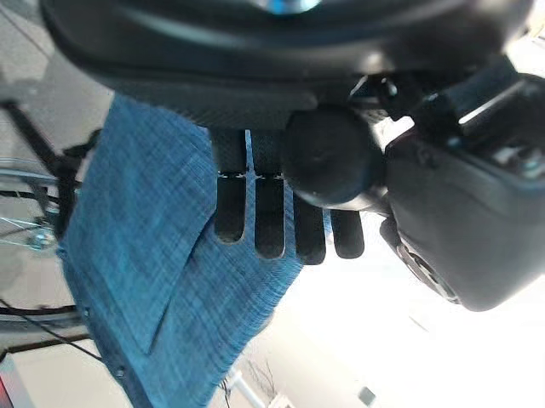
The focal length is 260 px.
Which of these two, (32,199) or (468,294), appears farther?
(32,199)

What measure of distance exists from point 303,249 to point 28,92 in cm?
82.0

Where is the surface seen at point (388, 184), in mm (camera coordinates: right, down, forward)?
(28, -8, 70)

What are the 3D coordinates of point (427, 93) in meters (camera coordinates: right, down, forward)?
(0.030, -0.026, 0.055)

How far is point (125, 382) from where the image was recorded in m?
0.36

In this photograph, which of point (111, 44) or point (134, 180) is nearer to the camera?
point (111, 44)

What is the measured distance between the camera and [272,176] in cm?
12.7

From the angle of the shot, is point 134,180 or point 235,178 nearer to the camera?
point 235,178

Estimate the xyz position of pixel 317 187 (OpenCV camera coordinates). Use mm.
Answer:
(8, -7, 67)

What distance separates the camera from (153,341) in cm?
32.8

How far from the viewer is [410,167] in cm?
6.2

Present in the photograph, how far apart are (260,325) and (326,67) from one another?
0.780 feet

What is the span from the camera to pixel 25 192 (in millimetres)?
583

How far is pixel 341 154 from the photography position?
6.5 cm

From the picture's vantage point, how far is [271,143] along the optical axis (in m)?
0.11

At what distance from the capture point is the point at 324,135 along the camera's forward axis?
0.07 meters

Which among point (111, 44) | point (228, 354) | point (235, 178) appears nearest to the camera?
point (111, 44)

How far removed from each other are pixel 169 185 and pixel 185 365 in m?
0.21

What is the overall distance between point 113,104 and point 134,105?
0.197ft

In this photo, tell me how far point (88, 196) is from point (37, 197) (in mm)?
308

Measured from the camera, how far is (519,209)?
0.05 m

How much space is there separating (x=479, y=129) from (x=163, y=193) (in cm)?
32.1

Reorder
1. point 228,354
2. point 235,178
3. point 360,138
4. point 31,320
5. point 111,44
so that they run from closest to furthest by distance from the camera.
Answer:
point 111,44, point 360,138, point 235,178, point 228,354, point 31,320
